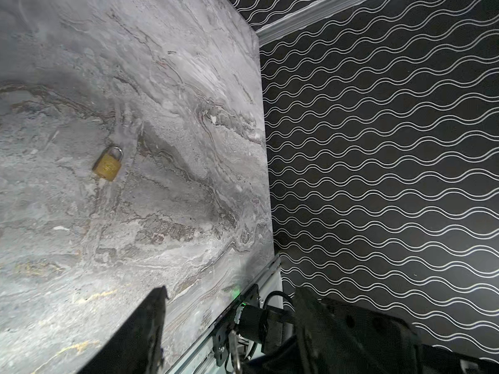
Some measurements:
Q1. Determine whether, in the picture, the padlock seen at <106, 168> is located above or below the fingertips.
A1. Above.

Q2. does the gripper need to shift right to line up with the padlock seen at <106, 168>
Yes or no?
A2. No.

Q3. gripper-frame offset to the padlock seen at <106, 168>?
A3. Left 15.0 cm, down 2.0 cm and forward 17.4 cm.

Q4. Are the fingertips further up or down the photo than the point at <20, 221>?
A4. Down.

